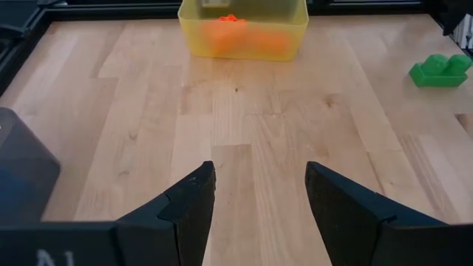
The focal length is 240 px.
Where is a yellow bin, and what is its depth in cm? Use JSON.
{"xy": [233, 29], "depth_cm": 33.1}
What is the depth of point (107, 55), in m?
0.38
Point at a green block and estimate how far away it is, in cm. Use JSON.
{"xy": [440, 72], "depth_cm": 33.8}
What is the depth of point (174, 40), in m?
0.41
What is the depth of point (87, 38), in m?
0.41
